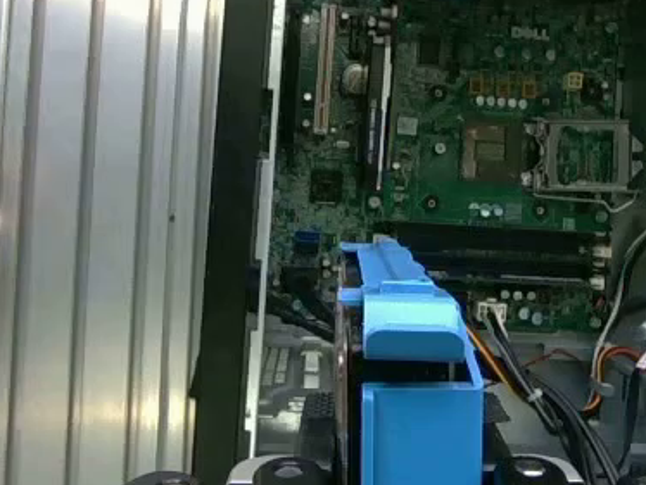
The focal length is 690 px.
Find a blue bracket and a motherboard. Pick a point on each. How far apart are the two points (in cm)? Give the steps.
Blue bracket: pixel (418, 425), depth: about 11.6 cm
Motherboard: pixel (449, 118), depth: about 46.6 cm
Offset across the image: about 9.2 cm
Depth offset = 46.6 - 11.6 = 35.0 cm
Total distance = sqrt(offset across the image^2 + depth offset^2) = sqrt(9.2^2 + 35.0^2) = 36.2 cm
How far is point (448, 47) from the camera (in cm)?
46.8
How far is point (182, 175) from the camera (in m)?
0.474
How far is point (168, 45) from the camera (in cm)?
47.6
